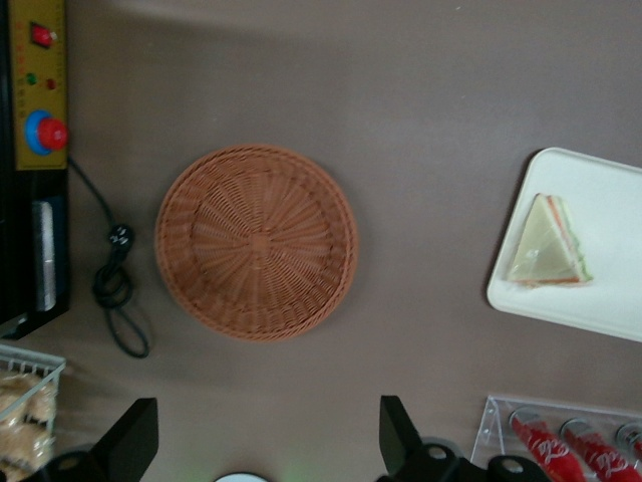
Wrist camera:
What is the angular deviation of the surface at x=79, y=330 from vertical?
90°.
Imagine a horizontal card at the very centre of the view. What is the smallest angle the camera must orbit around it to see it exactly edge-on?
78°.
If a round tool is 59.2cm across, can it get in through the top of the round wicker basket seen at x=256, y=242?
No.
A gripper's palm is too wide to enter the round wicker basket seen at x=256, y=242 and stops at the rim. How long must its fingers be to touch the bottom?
4.4cm.
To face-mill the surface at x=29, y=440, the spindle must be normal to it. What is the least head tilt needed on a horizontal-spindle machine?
67°.
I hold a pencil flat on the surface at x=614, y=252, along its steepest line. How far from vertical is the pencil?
90°.
